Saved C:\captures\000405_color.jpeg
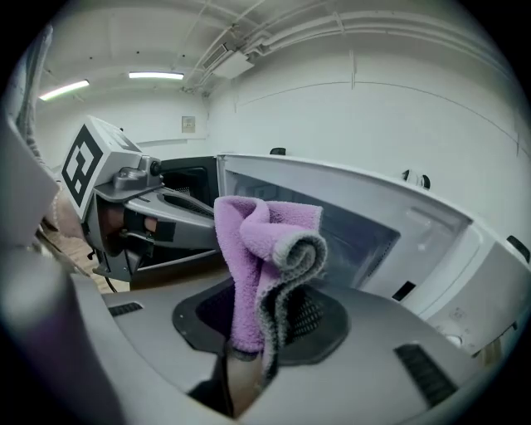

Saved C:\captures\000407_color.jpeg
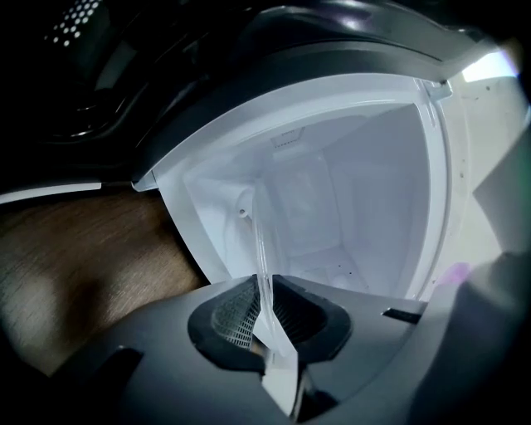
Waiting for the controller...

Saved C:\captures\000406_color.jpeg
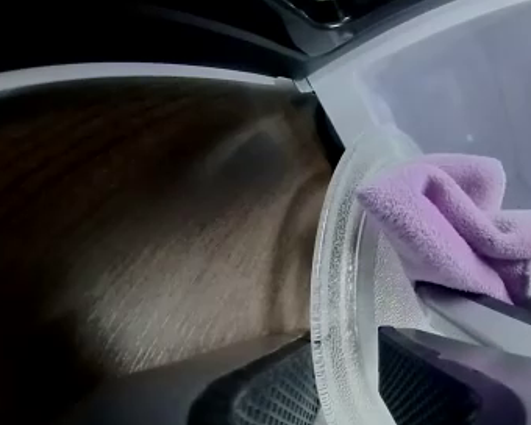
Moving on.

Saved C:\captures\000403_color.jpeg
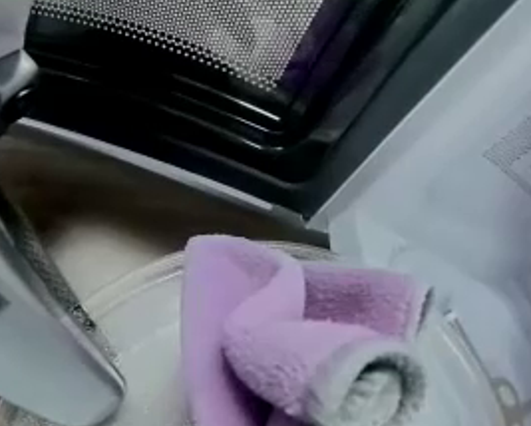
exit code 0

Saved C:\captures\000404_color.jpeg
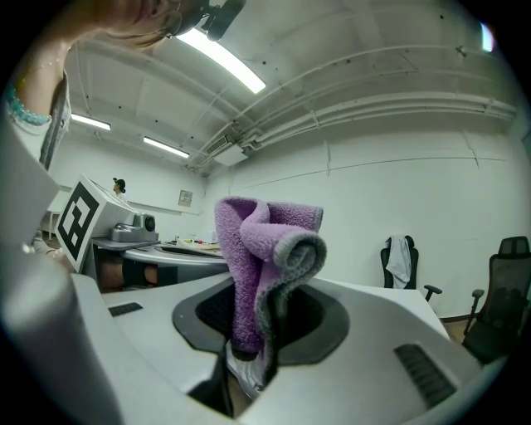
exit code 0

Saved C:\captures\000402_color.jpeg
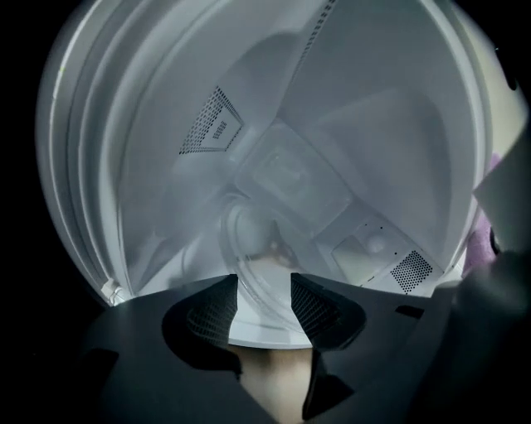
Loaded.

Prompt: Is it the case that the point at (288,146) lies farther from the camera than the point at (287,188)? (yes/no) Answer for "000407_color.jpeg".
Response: No.

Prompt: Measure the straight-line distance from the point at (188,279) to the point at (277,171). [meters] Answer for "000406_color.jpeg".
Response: 0.08 m.

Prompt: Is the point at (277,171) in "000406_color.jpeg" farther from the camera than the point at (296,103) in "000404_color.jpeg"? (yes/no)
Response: No.

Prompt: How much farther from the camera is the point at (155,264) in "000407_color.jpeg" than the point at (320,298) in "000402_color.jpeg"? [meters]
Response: 0.03 m.

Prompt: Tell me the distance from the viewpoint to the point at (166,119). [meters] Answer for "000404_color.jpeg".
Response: 2.14 m.

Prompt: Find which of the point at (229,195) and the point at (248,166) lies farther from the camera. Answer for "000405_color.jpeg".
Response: The point at (229,195).

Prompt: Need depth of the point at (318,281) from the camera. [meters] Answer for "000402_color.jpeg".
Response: 0.07 m.

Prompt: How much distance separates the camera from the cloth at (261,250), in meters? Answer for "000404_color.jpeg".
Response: 0.07 m.

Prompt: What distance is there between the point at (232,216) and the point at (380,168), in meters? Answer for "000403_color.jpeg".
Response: 0.10 m.

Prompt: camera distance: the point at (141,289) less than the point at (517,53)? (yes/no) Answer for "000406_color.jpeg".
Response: Yes.

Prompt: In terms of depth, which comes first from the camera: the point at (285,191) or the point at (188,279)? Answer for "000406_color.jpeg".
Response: The point at (188,279).

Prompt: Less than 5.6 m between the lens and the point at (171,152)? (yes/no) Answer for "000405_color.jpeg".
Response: Yes.

